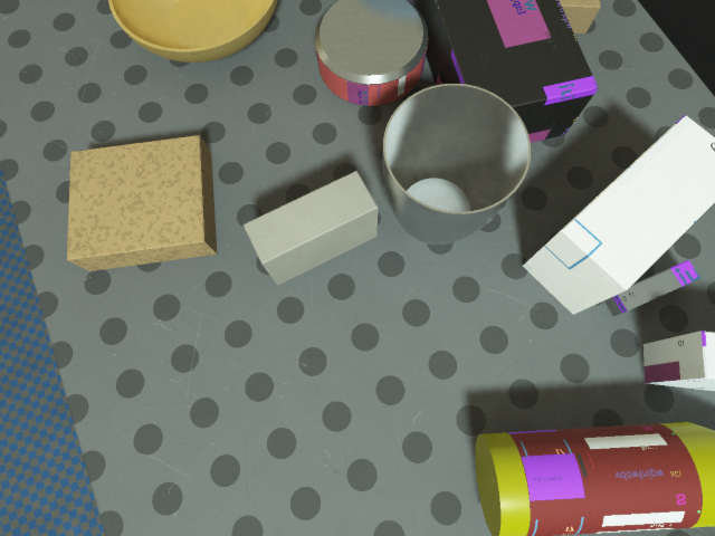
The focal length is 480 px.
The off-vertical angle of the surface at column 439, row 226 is 3 degrees.
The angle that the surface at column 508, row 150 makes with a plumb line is 3 degrees.
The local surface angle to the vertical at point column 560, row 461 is 62 degrees.
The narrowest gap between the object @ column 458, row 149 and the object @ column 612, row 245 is 0.03 meters.
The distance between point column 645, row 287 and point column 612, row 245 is 0.07 meters.
